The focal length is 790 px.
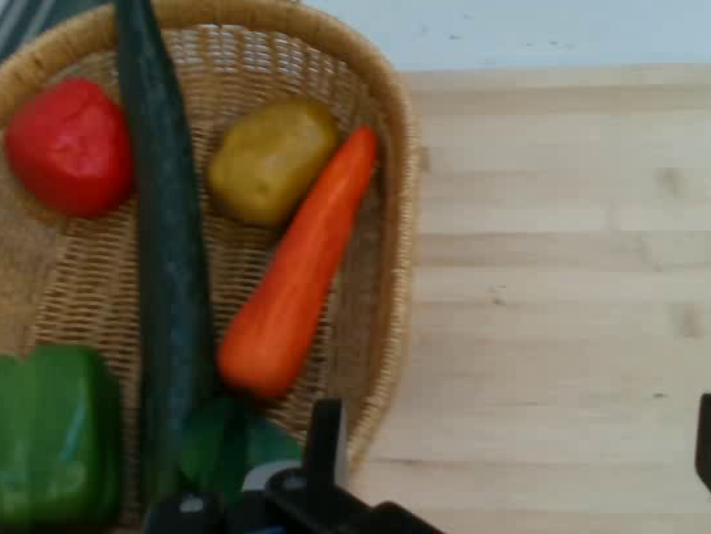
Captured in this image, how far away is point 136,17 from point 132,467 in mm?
250

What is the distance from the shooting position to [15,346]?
44.3 centimetres

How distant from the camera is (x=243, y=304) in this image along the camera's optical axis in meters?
0.42

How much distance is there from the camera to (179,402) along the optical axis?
38.5 centimetres

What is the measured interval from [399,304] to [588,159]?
20.3cm

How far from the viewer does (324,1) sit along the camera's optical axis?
0.61 m

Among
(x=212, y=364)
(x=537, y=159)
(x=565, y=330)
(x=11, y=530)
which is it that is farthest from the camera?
(x=537, y=159)

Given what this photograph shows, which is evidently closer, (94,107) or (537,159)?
(94,107)

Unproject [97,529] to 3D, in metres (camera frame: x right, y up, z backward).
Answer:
(-0.124, -0.126, -0.384)

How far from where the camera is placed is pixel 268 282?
416 mm

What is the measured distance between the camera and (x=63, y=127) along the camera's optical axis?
0.44 meters

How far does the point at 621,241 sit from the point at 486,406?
0.443 feet

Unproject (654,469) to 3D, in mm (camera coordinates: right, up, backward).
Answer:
(150, -101, -395)

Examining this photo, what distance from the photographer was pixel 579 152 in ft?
1.67

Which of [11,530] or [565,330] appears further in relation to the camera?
[565,330]

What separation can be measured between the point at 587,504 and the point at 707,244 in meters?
0.18

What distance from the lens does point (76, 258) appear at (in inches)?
18.83

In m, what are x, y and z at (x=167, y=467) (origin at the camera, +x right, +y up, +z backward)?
(-0.088, -0.094, -0.373)

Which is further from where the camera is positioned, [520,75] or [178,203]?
[520,75]

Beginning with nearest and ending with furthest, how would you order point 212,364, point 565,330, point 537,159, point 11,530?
point 11,530 < point 212,364 < point 565,330 < point 537,159

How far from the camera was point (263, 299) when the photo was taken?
0.41m

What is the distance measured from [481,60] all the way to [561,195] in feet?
0.42

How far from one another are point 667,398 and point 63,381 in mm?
305
